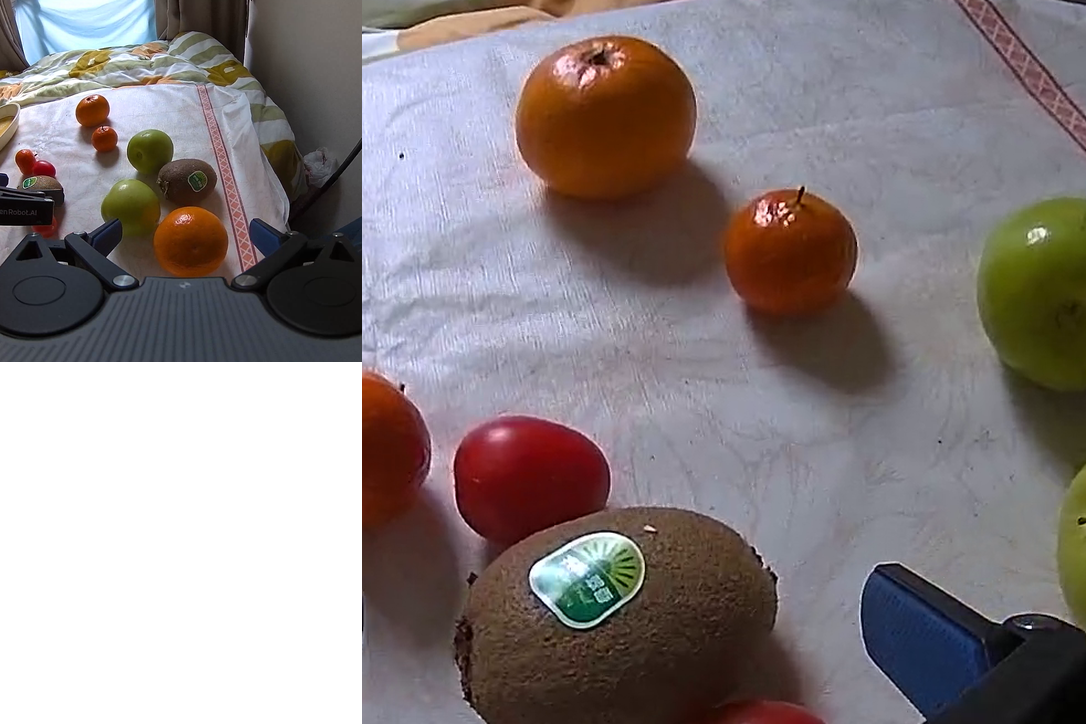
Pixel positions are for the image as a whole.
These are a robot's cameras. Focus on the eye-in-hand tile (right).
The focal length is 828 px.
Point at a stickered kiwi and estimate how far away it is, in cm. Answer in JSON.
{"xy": [626, 652], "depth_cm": 14.4}
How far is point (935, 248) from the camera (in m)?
0.25
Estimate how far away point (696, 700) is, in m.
0.15
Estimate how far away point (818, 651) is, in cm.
17.7
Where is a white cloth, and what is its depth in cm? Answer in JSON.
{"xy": [405, 243], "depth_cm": 26.2}
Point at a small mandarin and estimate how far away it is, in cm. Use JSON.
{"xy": [789, 251], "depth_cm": 21.8}
